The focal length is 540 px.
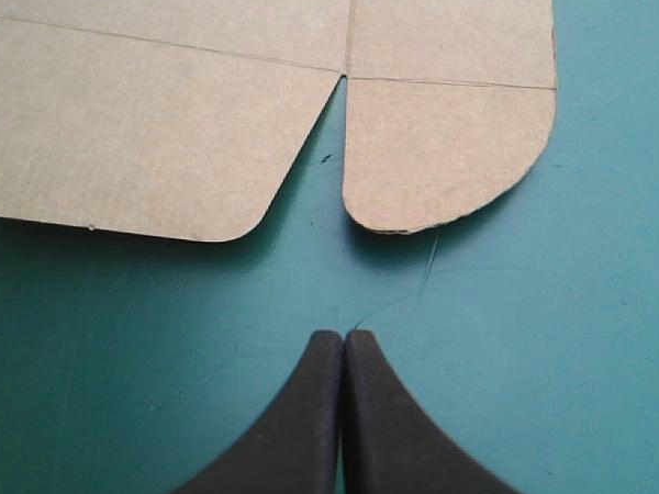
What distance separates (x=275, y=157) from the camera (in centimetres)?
23.7

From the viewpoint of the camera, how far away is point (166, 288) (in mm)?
227

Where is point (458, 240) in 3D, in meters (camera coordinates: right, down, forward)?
(0.055, -0.003, 0.229)

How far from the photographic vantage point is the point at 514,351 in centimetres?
21.5

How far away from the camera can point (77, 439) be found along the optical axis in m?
0.21

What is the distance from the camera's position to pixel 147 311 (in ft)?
0.74

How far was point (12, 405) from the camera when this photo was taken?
215 millimetres

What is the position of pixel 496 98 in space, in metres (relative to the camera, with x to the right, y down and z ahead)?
(0.077, -0.068, 0.246)

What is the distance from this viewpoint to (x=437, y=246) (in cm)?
22.9

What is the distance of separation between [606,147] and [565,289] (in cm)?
7.0

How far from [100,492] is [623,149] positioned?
25.5cm

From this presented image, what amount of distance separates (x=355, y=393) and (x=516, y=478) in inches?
5.47

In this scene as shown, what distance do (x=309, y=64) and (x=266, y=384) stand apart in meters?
0.15

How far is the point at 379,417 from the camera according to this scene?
0.08 meters

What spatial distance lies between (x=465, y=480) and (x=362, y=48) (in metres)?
0.23

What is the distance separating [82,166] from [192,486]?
0.668 ft

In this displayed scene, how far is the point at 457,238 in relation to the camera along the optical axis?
0.754ft

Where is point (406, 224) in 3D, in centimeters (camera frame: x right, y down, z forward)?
(3.2, -0.9, 22.1)
